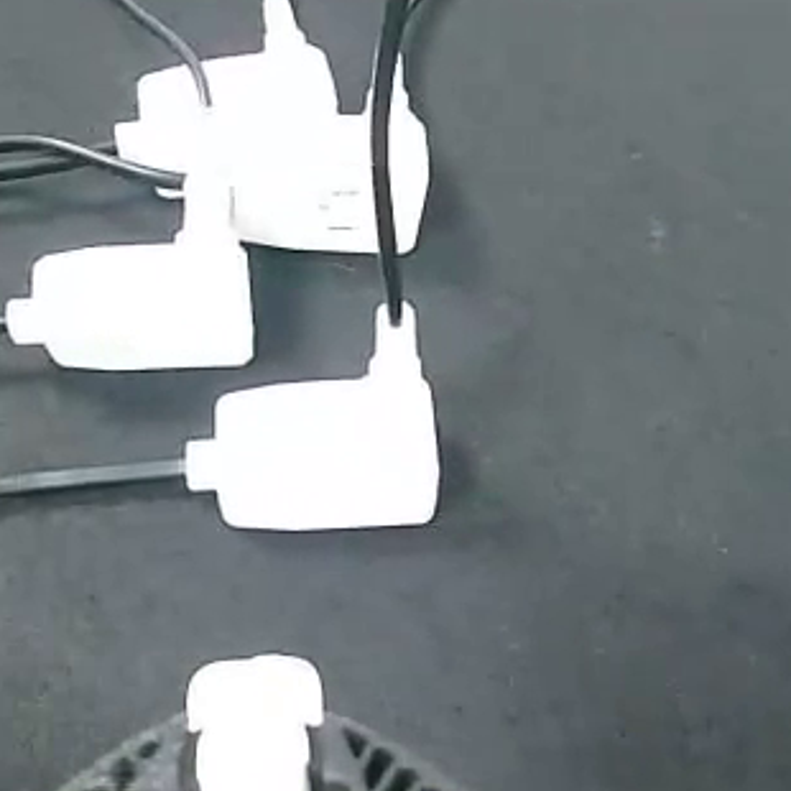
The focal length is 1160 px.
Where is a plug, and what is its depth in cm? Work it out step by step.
Pixel: (251, 702)
Endpoints: (198, 778), (309, 765)
Size in pixels = sqrt((309 - 198)^2 + (778 - 765)^2) = 112 px
Physical size ≈ 1.2 cm
Depth = focal length * physical size / size in pixels = 1160 * 1.2 / 112 = 12.4 cm
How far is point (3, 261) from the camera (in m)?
0.281
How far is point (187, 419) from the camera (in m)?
0.266
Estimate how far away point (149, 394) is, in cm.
26.8
